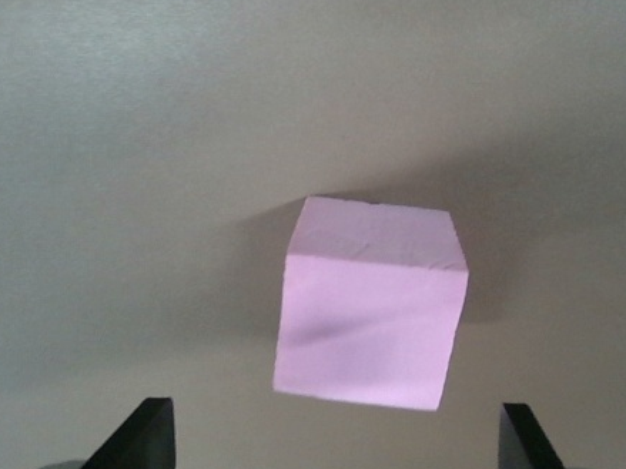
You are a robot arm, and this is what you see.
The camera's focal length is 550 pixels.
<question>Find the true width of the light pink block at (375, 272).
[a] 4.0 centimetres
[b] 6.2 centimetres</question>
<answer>b</answer>
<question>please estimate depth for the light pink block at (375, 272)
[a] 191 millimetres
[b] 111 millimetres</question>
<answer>a</answer>
